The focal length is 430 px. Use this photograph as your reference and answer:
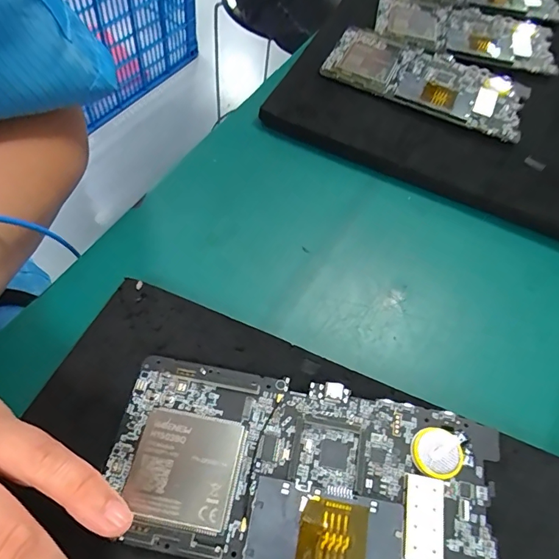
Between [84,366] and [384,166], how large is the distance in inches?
8.71

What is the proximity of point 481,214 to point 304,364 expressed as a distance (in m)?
0.176

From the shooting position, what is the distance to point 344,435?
0.179 m

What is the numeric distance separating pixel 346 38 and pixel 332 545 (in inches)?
13.58

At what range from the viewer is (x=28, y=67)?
22.2 centimetres

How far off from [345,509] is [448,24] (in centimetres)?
37.0

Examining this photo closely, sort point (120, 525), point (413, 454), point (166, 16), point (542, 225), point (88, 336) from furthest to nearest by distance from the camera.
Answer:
point (166, 16), point (542, 225), point (88, 336), point (413, 454), point (120, 525)

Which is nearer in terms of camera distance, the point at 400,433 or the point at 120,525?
the point at 120,525

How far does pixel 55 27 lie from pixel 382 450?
0.264 m

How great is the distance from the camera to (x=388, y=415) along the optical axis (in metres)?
0.184

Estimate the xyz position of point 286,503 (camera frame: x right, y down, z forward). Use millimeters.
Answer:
(3, 86, 163)

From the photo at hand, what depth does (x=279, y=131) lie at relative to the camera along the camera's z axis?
30.7 cm

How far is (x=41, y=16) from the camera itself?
8.74 inches

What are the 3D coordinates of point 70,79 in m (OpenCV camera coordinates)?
(-0.116, -0.111, 0.244)

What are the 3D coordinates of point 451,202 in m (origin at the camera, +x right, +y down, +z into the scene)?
(0.118, -0.053, 0.298)

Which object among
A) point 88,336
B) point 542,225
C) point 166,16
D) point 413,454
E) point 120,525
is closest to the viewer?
point 120,525

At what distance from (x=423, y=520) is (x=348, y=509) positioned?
0.093 feet

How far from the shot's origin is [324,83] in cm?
32.5

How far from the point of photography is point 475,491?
0.552 feet

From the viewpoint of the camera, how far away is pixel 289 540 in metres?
0.156

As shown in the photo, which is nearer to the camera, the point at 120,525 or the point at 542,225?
the point at 120,525

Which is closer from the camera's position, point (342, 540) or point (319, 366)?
point (342, 540)

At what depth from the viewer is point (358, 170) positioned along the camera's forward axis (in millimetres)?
303
